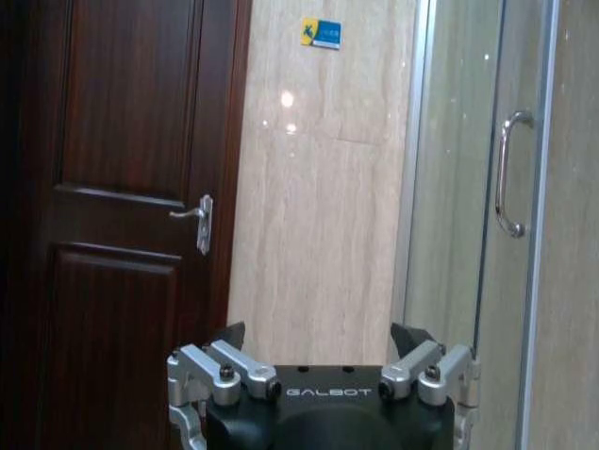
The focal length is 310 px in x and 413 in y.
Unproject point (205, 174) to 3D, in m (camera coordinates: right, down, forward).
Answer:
(-0.313, -0.128, 1.025)

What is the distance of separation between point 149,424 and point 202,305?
34.9 cm

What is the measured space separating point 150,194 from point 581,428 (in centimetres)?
156.0

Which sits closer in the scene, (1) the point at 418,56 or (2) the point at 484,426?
(2) the point at 484,426

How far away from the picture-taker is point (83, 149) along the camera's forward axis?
1021mm

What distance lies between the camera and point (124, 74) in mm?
1026

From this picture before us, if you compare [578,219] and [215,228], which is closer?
[215,228]

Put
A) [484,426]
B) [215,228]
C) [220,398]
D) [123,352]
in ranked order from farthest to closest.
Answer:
[123,352], [215,228], [484,426], [220,398]

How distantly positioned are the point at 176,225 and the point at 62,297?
0.415 m

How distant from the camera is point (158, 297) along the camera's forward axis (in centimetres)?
101.7

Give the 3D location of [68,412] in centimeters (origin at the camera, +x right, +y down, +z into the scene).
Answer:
(-76.5, 46.7, 101.2)

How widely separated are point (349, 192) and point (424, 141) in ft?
0.844

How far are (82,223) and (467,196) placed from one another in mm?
1148

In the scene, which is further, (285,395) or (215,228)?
(215,228)

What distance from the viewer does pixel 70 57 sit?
102.1cm

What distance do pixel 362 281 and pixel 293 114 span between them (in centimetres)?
44.3

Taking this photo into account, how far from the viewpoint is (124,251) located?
1.018 meters

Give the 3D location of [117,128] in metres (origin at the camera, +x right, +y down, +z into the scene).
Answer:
(-0.605, -0.240, 1.024)

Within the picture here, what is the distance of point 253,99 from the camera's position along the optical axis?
944 millimetres

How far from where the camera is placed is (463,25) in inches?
31.91

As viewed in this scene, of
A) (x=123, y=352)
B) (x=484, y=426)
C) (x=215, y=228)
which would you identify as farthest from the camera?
(x=123, y=352)

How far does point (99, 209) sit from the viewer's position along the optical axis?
101.9cm

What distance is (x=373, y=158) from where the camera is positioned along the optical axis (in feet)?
3.155
